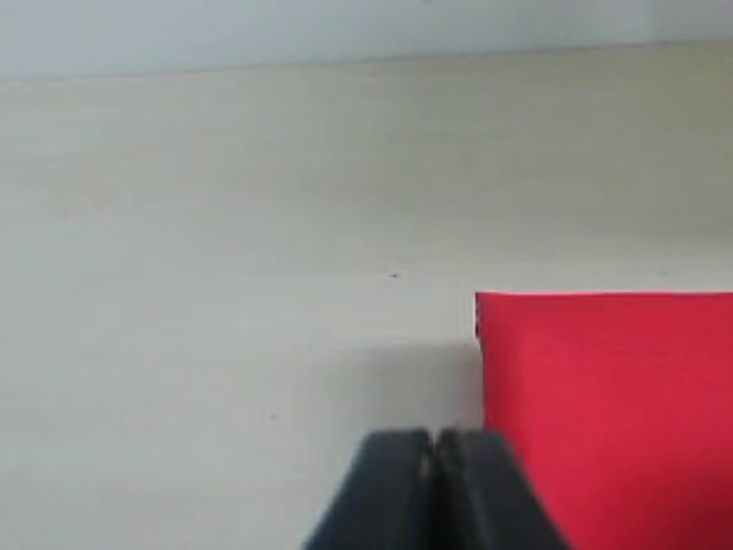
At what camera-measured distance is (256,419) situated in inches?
17.04

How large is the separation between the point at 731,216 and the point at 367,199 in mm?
160

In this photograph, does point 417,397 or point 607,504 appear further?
point 417,397

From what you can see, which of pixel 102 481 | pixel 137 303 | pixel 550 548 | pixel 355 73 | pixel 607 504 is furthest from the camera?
pixel 355 73

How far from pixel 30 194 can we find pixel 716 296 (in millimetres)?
325

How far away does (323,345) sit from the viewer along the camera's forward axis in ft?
1.522

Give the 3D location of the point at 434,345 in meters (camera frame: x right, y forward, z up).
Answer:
(0.026, 0.456, -0.026)

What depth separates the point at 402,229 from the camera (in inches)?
20.80

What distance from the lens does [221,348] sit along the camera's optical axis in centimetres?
46.9

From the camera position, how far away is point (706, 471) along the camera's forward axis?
37.0 centimetres

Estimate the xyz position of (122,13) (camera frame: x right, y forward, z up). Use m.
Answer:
(-0.134, 0.674, 0.144)

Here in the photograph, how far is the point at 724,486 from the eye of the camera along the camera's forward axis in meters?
0.364

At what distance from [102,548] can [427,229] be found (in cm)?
20.2

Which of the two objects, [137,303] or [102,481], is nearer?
[102,481]

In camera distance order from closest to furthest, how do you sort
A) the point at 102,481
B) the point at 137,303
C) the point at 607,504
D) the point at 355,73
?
the point at 607,504, the point at 102,481, the point at 137,303, the point at 355,73

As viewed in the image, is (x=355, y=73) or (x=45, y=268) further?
(x=355, y=73)

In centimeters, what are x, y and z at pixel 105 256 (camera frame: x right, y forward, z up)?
(-11.2, 53.4, 0.8)

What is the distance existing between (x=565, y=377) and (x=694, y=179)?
0.553ft

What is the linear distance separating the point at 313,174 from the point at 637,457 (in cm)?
24.9

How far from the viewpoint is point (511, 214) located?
20.80 inches

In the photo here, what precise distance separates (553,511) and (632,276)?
5.73 inches

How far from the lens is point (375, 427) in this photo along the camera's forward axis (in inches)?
16.61

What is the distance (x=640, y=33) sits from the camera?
659 mm
